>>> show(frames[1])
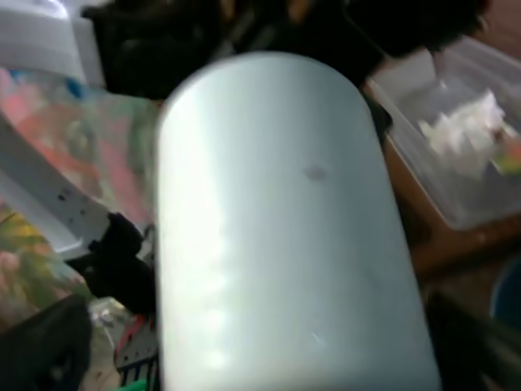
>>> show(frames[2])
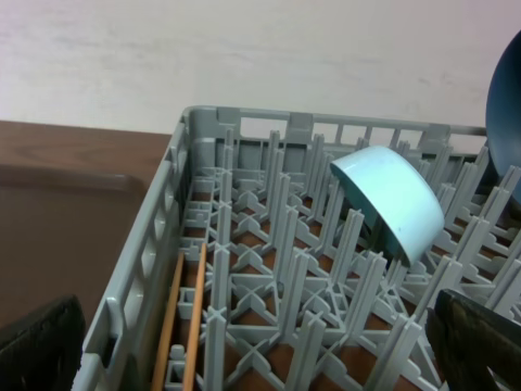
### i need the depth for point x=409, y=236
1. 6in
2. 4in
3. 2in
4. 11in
4

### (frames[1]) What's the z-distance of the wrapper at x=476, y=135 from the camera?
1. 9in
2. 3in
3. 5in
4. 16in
4

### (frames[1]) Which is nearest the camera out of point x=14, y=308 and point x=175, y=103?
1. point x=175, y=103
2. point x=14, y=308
1

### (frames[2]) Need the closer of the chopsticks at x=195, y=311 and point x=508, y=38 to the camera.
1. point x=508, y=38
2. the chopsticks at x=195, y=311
2

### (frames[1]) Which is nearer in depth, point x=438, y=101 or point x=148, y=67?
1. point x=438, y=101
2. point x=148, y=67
2

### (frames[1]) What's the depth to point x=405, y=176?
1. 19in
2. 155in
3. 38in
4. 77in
1

